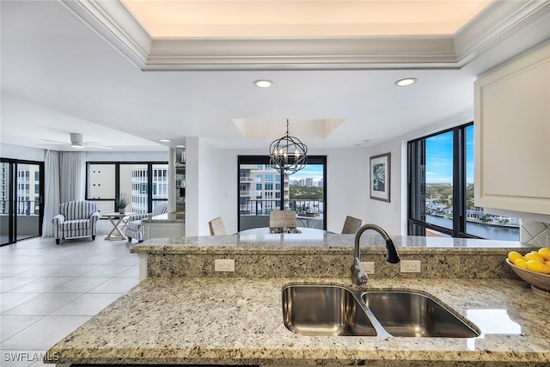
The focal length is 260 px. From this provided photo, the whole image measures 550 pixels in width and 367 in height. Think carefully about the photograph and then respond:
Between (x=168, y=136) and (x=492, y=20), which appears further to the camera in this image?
(x=168, y=136)

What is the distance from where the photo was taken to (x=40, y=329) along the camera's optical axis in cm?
248

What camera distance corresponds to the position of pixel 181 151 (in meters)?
5.29

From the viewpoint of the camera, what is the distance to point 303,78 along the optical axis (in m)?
1.73

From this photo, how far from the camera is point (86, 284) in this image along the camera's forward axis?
3545 millimetres

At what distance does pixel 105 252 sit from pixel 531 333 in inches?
243

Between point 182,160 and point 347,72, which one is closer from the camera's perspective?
point 347,72

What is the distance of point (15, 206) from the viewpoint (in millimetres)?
6012

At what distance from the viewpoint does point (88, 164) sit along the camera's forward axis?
718 cm

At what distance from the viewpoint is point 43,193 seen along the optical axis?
661 centimetres

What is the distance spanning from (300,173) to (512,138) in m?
4.70

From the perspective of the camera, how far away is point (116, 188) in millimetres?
7207

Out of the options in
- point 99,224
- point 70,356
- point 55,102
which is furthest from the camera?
point 99,224

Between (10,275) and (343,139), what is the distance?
5.62 m

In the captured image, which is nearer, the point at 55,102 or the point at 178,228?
the point at 55,102

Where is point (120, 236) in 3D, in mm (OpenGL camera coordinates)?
(-3885, -1342, -6480)

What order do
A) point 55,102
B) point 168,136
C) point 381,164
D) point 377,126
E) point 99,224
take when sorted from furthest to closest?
point 99,224, point 381,164, point 168,136, point 377,126, point 55,102

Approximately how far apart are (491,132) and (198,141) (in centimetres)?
364

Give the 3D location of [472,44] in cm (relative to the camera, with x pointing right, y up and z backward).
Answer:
(106, 75, -138)

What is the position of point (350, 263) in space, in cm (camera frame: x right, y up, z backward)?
(41, -44, -142)

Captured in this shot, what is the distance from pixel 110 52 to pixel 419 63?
1.75m

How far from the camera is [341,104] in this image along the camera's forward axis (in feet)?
7.63

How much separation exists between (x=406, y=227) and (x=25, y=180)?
859 centimetres
